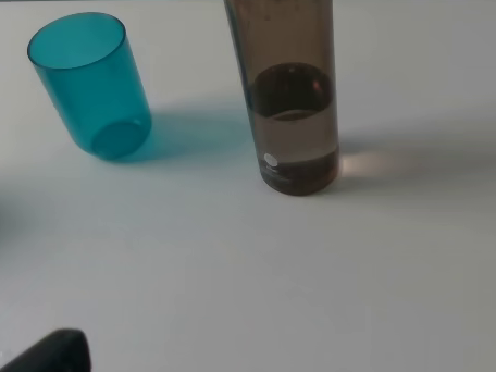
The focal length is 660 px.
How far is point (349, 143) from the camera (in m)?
0.507
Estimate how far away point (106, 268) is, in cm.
44.3
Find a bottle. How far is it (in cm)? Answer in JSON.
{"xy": [282, 63], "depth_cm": 38.0}
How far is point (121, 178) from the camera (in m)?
0.492
